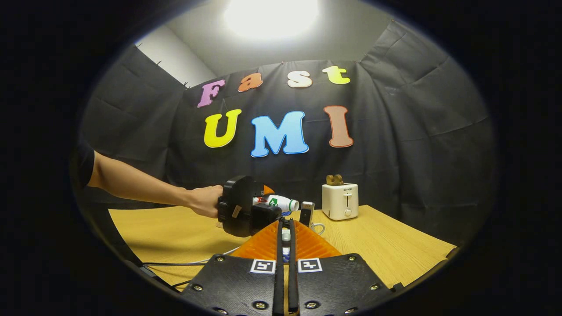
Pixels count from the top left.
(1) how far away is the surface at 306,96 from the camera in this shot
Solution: I'd estimate 87.5 cm.
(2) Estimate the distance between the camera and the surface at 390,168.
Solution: Maybe 62.0 cm.
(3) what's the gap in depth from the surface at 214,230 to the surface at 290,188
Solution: Approximately 37.7 cm.
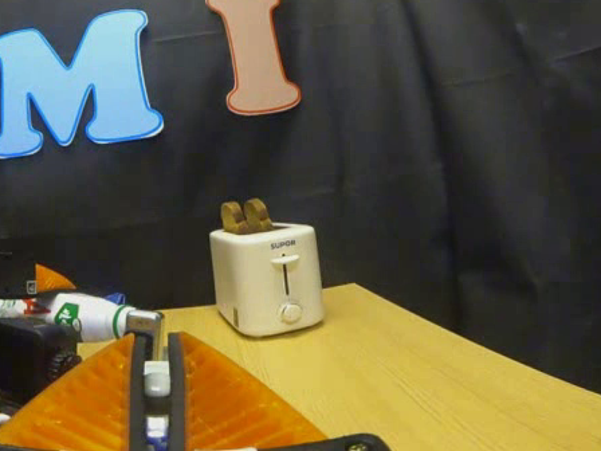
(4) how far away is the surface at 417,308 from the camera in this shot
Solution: I'd estimate 83.5 cm.
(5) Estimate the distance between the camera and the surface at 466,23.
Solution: Maybe 73.1 cm.
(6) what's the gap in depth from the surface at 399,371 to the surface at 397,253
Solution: Approximately 42.1 cm.
